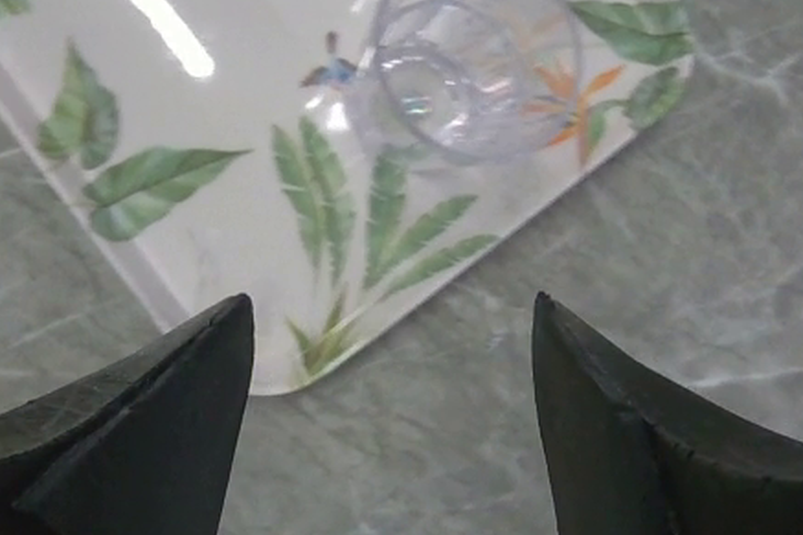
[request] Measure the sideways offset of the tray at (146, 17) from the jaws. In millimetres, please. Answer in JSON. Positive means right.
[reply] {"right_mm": -116}
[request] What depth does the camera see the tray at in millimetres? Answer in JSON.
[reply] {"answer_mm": 320}
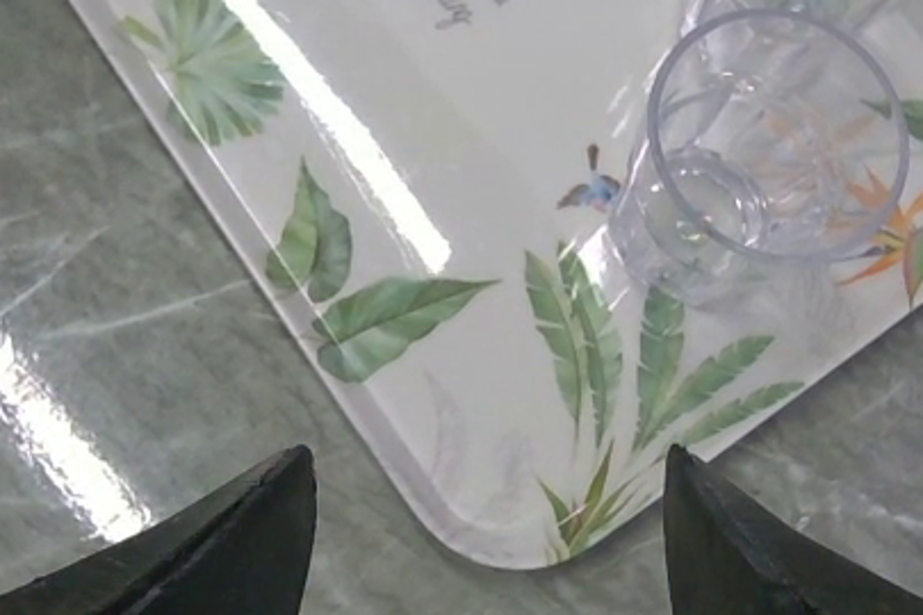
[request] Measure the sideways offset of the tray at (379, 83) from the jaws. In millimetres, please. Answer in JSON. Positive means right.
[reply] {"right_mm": -51}
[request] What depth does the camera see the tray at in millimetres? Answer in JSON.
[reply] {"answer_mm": 357}
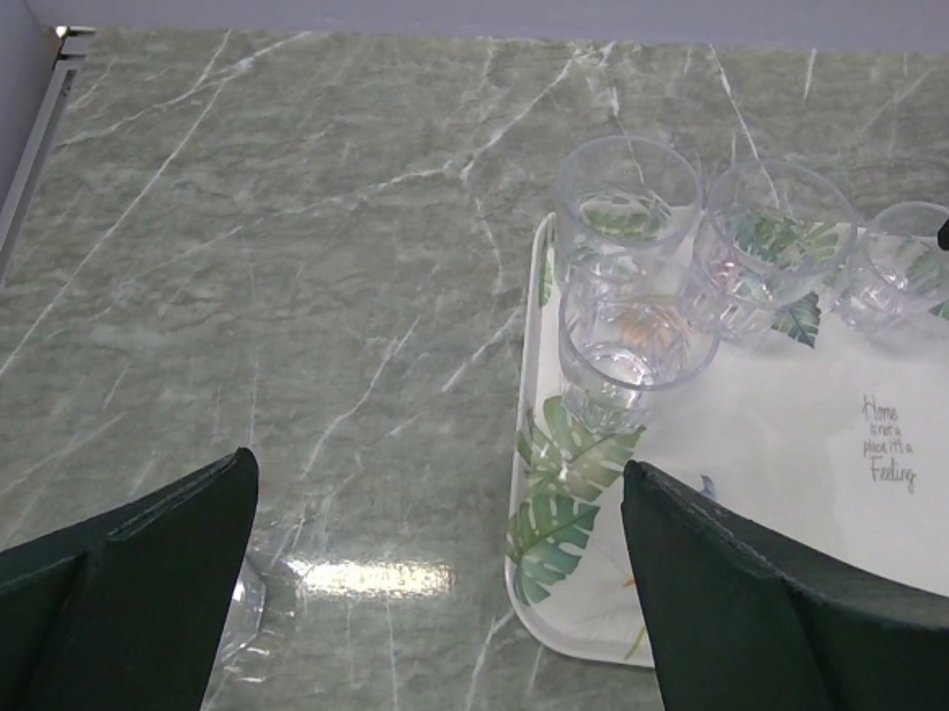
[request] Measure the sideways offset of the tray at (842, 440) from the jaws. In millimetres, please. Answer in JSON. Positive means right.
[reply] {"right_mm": 242}
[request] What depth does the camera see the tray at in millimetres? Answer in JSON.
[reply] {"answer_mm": 399}
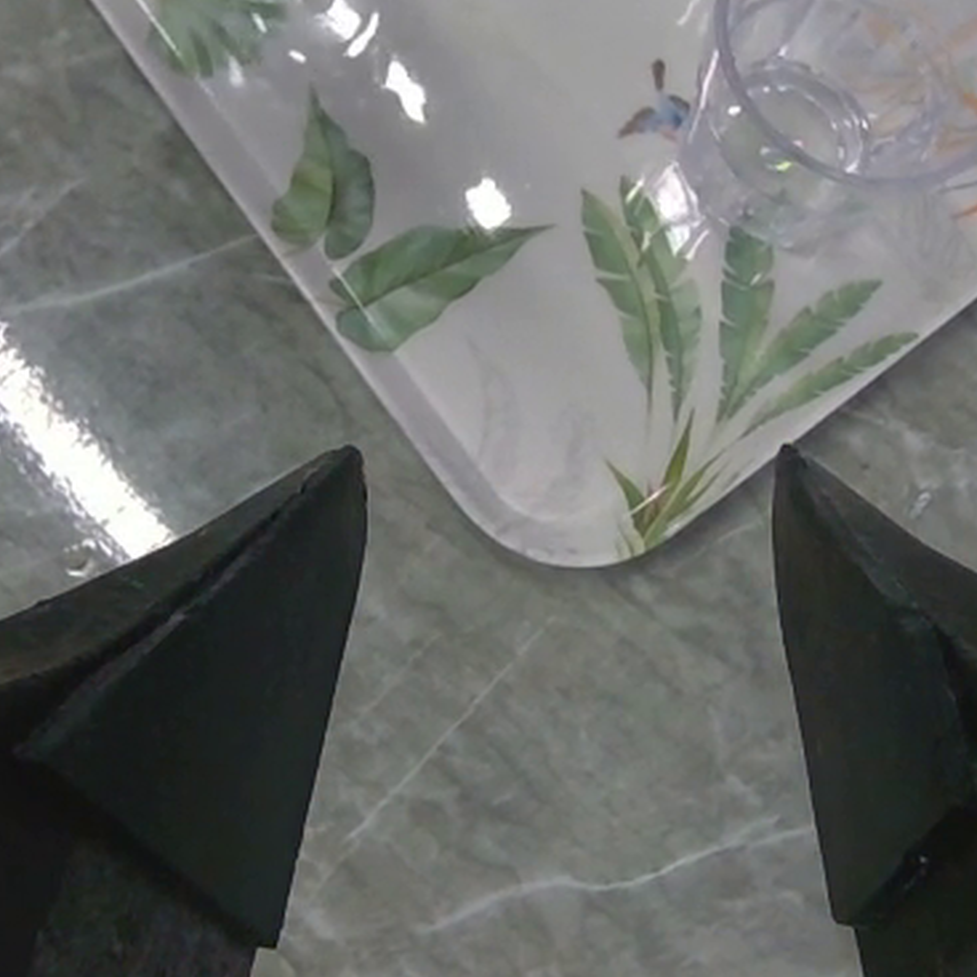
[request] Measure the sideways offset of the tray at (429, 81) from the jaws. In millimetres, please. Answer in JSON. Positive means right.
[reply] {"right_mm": -53}
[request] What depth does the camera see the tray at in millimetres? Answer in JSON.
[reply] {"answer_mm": 345}
